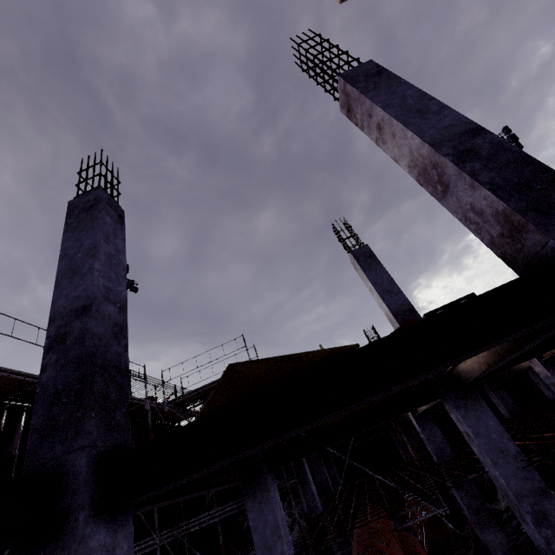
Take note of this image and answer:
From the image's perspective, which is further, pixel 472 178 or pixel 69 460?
pixel 472 178

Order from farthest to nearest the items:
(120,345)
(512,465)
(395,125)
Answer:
(512,465), (395,125), (120,345)

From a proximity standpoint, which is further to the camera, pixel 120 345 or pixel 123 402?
pixel 120 345

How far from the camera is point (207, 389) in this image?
11625mm

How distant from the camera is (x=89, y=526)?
7.23 feet

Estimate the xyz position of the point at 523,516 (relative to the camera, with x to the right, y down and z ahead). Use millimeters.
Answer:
(4513, 4385, 5094)

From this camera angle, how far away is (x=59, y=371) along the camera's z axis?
2.93 meters

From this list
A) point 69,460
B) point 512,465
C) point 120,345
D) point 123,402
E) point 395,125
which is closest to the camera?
point 69,460

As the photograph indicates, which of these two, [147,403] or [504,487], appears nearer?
[504,487]

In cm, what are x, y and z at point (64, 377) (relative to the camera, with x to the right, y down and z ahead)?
(-221, 104, 288)

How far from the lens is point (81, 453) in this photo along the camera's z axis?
2.42 metres

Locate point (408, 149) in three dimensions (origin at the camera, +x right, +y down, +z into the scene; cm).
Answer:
(172, -169, 366)

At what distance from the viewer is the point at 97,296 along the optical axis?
3463 millimetres

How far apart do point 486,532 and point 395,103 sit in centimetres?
1196

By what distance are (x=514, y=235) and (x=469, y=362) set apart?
133 inches

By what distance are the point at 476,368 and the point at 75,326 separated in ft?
20.4

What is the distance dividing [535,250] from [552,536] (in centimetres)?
569

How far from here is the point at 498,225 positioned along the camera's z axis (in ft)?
9.18

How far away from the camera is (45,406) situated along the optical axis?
9.04ft

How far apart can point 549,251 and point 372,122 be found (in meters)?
2.93

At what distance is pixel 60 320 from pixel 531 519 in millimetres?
8173

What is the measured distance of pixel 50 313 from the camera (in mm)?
3420

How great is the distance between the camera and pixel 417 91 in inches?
150
